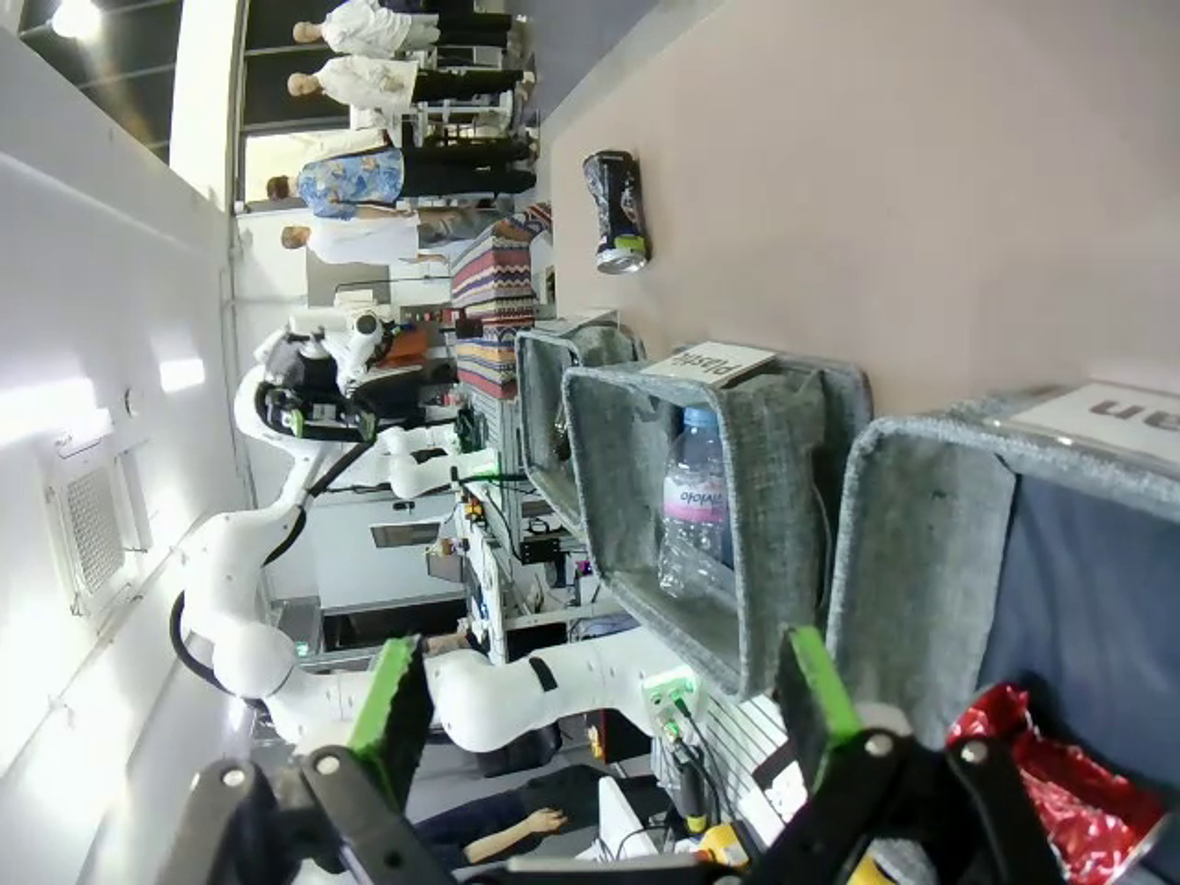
Pushing the silver can at column 613, row 207 to the red can at column 1042, row 777 moves it, in depth from the camera, closer
The silver can at column 613, row 207 is offset from the Can basket at column 922, row 555, in the camera's directions, by 15.2 centimeters to the left, 31.4 centimeters up and 35.0 centimeters forward.
To reach the silver can at column 613, row 207, the red can at column 1042, row 777 would have to move horizontally in the image, toward the left.
the on-screen vertical direction for getting the Can basket at column 922, row 555 to the red can at column 1042, row 777 is down
